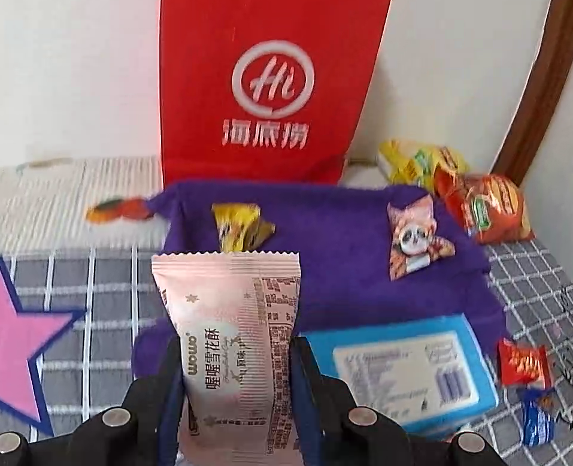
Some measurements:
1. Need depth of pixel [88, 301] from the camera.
roughly 290 millimeters
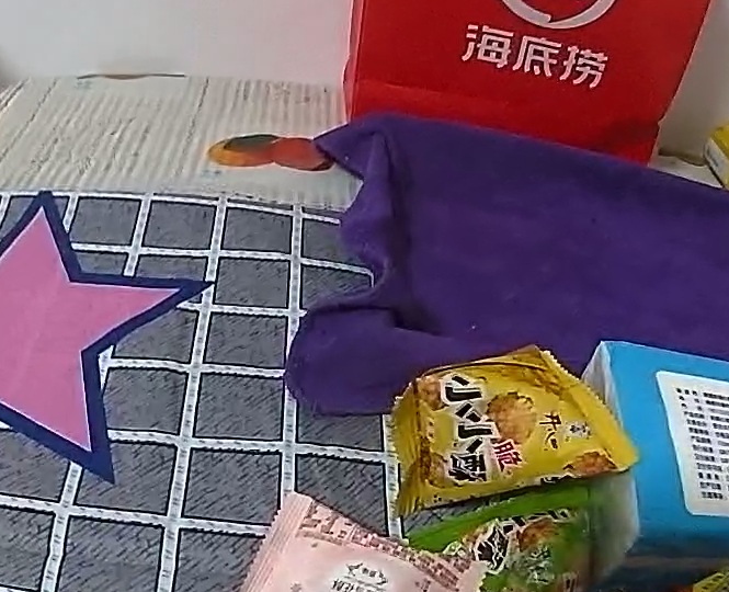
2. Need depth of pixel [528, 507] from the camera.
roughly 241 millimeters
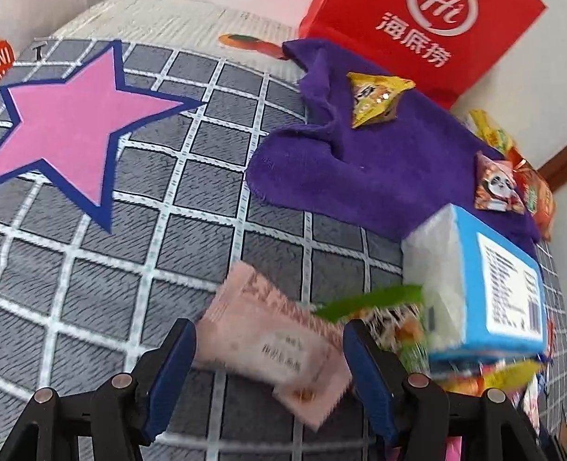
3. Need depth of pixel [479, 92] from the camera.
roughly 398 millimeters
